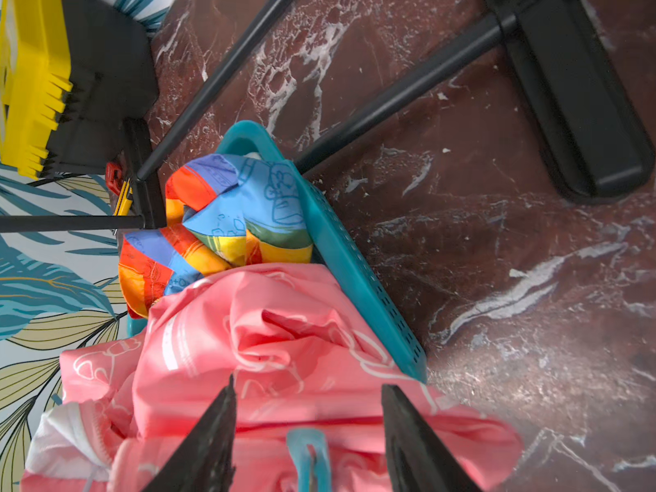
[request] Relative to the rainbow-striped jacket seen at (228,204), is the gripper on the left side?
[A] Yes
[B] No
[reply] B
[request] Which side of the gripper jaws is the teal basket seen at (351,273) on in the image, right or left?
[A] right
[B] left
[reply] A
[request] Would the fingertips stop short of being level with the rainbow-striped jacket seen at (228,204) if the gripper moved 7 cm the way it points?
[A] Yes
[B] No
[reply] A
